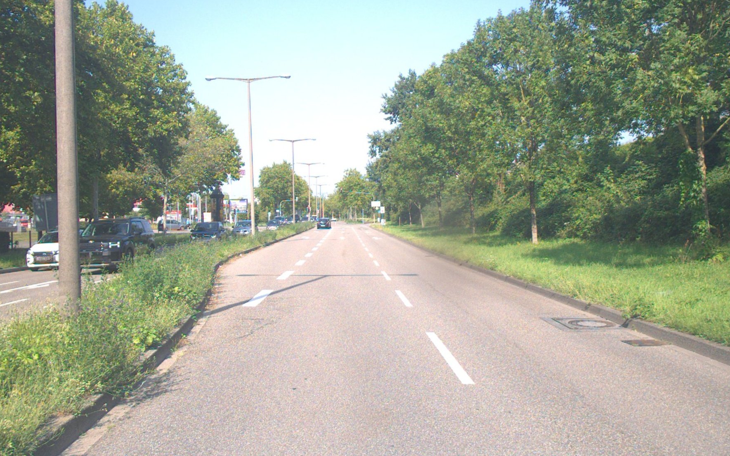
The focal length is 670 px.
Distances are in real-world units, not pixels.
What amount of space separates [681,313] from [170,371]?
6.77m

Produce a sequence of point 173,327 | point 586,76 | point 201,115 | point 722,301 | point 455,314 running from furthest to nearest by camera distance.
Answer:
point 201,115, point 586,76, point 455,314, point 722,301, point 173,327

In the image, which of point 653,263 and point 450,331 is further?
point 653,263

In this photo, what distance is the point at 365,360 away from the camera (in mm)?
7498

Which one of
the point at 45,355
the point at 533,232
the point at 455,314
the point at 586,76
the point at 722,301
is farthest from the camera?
the point at 533,232

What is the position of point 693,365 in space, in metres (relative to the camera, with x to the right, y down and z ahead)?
(3.57, 1.42, 7.23)

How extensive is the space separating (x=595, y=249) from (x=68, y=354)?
20.0 metres

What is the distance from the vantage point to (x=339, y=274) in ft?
65.1

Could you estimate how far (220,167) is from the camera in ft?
189

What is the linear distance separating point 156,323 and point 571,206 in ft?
99.3

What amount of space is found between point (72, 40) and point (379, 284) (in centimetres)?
1052

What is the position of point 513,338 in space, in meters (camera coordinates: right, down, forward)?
(1.97, 1.39, 8.80)

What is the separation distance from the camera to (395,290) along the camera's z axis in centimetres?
1527

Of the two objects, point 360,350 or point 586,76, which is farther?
point 586,76

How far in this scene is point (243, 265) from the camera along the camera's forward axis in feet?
78.0

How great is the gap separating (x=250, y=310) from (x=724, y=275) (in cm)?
931

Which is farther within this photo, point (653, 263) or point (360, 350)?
point (653, 263)

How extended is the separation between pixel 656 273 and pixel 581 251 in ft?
27.1

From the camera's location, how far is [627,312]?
1051cm

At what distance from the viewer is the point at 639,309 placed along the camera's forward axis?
404 inches

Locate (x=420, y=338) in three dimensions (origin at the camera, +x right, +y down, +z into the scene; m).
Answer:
(0.74, 1.40, 8.93)

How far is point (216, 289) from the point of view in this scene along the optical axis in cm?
1522

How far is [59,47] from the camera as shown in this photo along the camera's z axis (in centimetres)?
732
